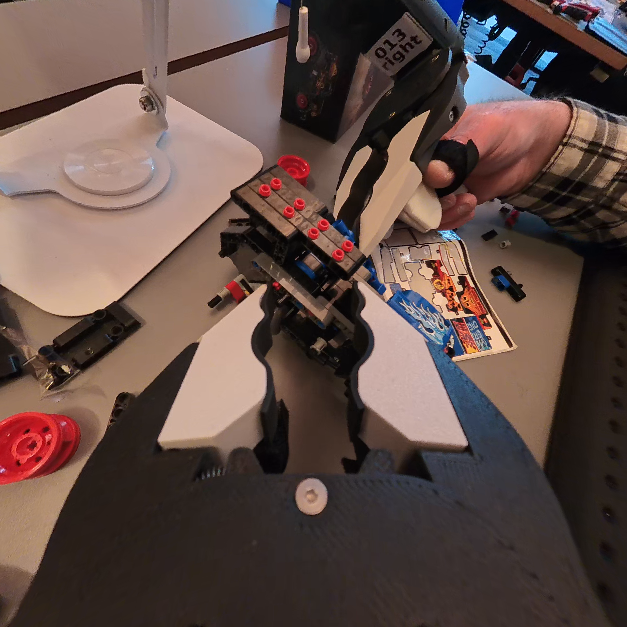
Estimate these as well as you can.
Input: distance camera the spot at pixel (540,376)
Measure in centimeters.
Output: about 23 cm
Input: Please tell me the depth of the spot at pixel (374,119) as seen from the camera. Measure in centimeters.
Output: about 21 cm
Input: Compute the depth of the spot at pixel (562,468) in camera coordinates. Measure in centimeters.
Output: about 19 cm
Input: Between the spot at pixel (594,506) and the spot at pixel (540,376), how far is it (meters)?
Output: about 0.09 m
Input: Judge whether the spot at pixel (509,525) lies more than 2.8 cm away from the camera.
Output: yep
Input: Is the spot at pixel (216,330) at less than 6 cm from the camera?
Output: nope
